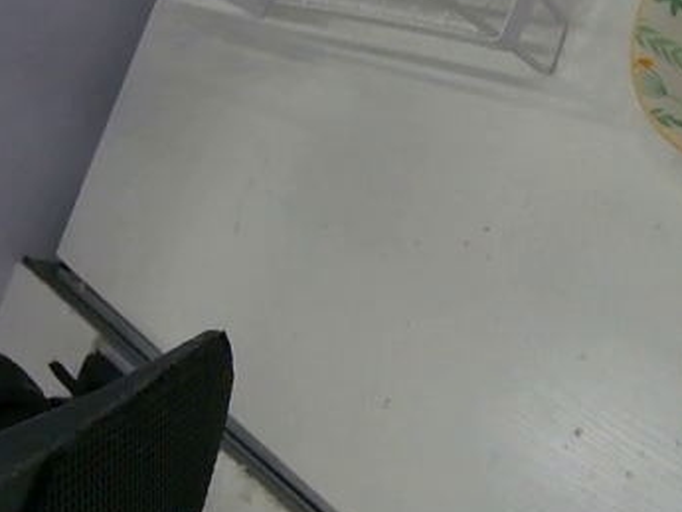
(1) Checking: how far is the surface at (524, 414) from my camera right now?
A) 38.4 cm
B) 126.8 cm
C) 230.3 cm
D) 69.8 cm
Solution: A
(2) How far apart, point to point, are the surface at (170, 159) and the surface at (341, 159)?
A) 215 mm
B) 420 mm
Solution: A
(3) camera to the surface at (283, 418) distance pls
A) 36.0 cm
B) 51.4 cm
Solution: B
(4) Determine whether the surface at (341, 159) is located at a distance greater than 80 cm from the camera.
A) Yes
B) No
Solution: B
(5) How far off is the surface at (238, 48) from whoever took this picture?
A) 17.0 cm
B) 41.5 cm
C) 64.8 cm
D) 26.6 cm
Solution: C
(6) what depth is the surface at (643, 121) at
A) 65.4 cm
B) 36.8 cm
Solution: B
